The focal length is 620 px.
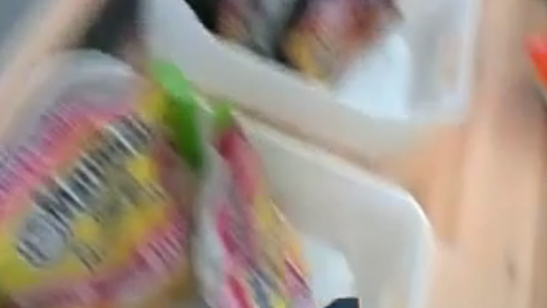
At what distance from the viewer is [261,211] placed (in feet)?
0.976

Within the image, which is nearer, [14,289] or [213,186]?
[14,289]

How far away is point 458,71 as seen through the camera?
407mm

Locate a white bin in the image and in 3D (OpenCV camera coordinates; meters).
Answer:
[370,234], at (0.057, 0.047, 0.362)

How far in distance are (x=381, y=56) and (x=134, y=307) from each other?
277mm

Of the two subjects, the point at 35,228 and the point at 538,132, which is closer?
the point at 35,228

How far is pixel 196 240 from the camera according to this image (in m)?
0.295

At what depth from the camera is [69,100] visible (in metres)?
0.295

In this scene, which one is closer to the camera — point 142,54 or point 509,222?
point 142,54

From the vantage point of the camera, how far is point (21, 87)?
0.366 meters

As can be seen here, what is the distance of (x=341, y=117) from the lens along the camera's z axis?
0.390 m

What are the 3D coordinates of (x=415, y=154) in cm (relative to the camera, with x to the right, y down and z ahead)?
(10.6, -0.1, 45.5)

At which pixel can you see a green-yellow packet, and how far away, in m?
(64, 234), 0.257 m

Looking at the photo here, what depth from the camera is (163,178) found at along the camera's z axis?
28.7 centimetres

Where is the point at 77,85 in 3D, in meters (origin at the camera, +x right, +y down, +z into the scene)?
(-0.083, -0.029, 0.302)

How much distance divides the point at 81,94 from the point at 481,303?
28.5cm

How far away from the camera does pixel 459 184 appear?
0.457 metres

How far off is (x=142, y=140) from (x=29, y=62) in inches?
5.11

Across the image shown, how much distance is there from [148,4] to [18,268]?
0.188 meters
